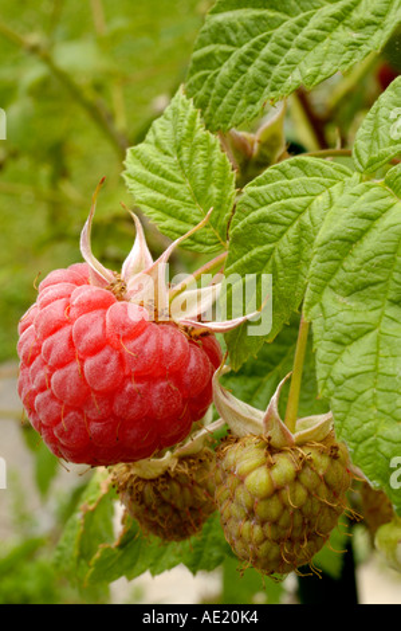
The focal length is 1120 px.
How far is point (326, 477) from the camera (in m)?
0.114
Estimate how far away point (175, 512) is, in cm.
13.2
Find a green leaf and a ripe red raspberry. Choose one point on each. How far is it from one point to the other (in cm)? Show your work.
Green leaf: pixel (276, 239), depth ≈ 11.3 cm
Ripe red raspberry: pixel (117, 356), depth ≈ 11.2 cm
Gap across the image ≈ 2.0 cm
Depth gap = 11.3 - 11.2 = 0.1 cm
Distance = sqrt(gap across the image^2 + depth gap^2) = sqrt(2.0^2 + 0.1^2) = 2.0 cm
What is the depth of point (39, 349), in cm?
11.6
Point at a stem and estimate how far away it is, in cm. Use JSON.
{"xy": [297, 376], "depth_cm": 11.7}
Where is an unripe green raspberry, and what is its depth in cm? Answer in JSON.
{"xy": [280, 500], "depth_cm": 11.2}
